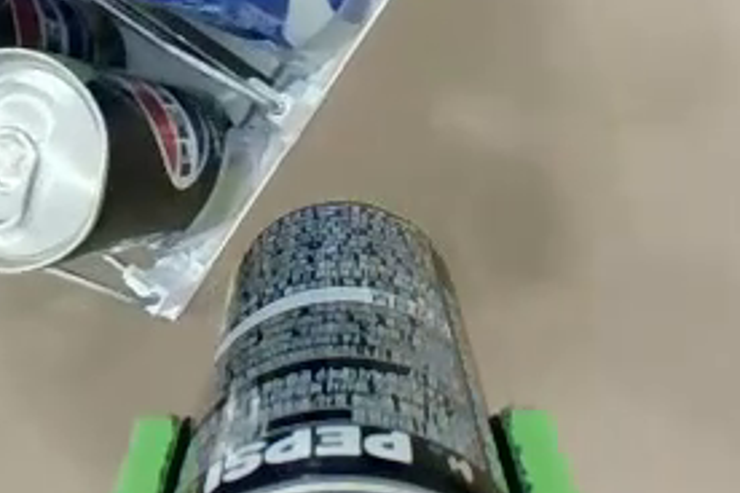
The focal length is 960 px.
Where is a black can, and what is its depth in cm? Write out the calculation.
Position in the image: (49, 159)
Edge pixels: (37, 267), (89, 71)
Apparent size = √((89 - 37)² + (267 - 71)²) = 203 px
True size ≈ 4.7 cm
Depth = focal length · true size / apparent size = 960 · 4.7 / 203 = 22.2 cm
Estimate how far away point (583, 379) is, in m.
0.32
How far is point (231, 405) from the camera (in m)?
0.12
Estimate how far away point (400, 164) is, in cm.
32.8
